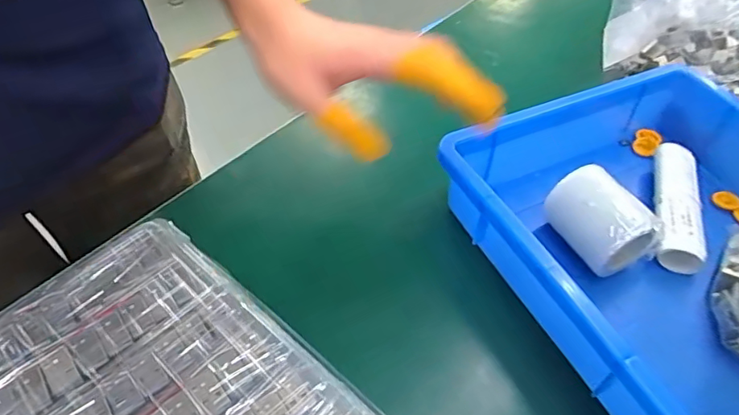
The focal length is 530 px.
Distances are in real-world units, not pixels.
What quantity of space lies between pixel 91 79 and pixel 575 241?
0.35 meters

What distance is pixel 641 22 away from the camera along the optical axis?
510 mm

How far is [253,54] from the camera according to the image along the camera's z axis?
13.37 inches

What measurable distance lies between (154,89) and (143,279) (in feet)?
0.75

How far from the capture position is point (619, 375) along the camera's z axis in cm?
26.6

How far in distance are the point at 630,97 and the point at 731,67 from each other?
13.2cm

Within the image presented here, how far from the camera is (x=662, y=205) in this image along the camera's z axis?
15.01 inches

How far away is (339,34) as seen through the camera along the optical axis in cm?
33.0

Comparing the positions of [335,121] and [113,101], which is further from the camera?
[113,101]

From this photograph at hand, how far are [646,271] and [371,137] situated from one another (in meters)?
0.22

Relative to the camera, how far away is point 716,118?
0.41 metres

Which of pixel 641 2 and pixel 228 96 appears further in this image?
pixel 228 96

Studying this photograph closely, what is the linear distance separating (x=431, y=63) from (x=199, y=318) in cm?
19.4

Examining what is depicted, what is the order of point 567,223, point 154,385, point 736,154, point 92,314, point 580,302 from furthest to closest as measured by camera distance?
1. point 736,154
2. point 567,223
3. point 580,302
4. point 92,314
5. point 154,385

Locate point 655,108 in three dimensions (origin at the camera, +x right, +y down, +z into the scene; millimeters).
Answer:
(242, -83, 446)

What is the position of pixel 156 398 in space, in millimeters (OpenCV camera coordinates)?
(-91, 82, 226)

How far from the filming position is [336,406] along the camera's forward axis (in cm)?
22.7

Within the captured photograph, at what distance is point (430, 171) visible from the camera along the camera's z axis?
41.2 centimetres

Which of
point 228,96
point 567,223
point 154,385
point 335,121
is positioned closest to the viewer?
point 154,385

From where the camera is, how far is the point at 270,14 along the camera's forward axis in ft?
1.05

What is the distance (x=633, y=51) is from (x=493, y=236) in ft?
0.94

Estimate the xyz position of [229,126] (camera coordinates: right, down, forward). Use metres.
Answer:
(-0.215, -0.124, 0.808)
